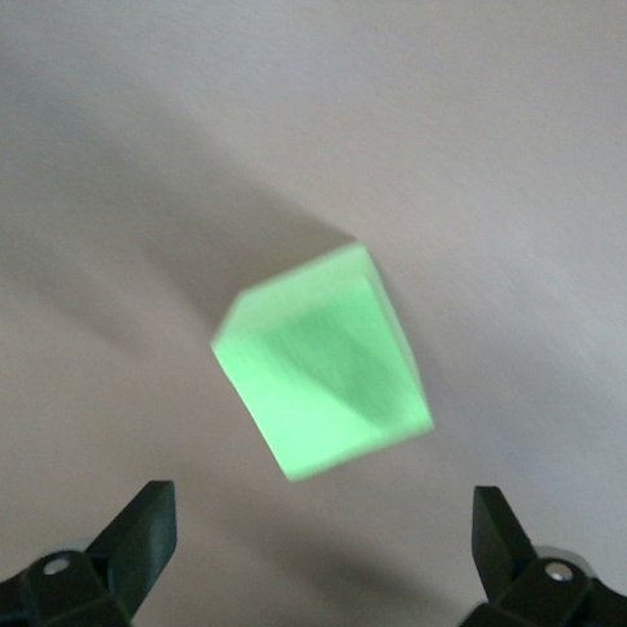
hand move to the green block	left: 5mm, up: 53mm and forward: 5mm
